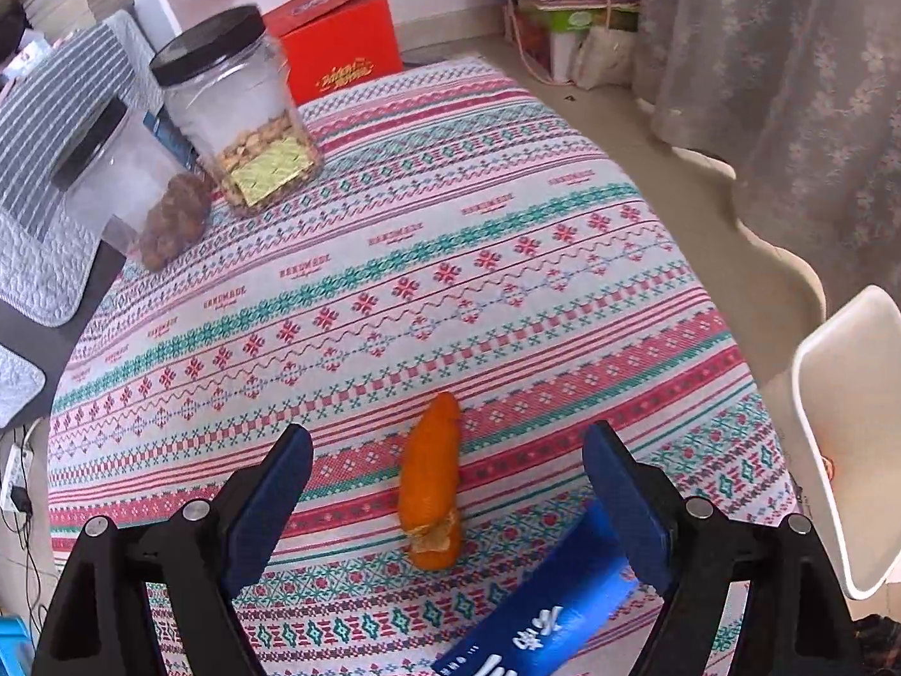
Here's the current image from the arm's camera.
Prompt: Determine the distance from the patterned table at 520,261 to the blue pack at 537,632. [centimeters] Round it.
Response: 21

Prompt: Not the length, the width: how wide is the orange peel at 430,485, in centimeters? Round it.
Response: 3

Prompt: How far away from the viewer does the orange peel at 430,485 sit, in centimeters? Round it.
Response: 17

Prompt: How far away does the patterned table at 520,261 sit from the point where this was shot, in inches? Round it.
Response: 10

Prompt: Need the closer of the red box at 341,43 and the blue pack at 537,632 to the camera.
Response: blue pack

